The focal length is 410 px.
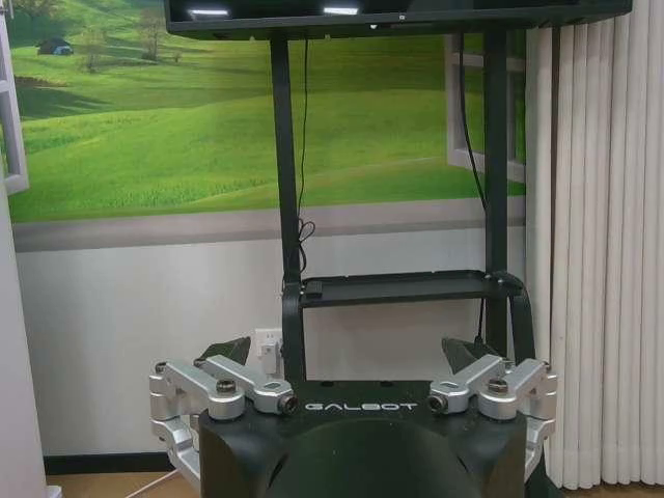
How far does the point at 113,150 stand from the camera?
1125 mm

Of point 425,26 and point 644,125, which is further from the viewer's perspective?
point 644,125

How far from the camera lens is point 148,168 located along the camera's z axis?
1.13 metres

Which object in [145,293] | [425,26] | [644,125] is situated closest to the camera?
[425,26]

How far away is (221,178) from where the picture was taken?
113.1cm

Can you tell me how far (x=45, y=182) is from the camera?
1139 mm

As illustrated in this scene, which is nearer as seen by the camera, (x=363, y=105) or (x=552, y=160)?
(x=552, y=160)

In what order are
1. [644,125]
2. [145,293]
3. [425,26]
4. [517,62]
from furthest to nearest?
[145,293] → [517,62] → [644,125] → [425,26]

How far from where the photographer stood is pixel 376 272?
3.814ft

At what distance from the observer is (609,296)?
3.308ft

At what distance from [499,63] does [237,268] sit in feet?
2.81

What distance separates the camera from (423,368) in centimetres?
119.2

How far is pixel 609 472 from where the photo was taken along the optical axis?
41.48 inches

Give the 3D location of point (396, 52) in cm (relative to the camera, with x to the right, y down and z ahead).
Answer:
(18.7, -53.7, 108.2)

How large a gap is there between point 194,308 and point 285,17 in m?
0.80

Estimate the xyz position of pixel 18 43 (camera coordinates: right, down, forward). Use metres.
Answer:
(-0.836, -0.568, 1.094)

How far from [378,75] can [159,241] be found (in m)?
0.76

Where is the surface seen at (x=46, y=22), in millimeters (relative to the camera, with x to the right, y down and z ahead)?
(-756, -621, 1087)

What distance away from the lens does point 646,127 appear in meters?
0.95

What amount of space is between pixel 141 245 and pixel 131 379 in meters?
0.41

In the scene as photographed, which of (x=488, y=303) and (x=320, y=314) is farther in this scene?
(x=320, y=314)

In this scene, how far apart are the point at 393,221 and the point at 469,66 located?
460 mm

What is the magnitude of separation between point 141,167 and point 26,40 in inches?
17.66
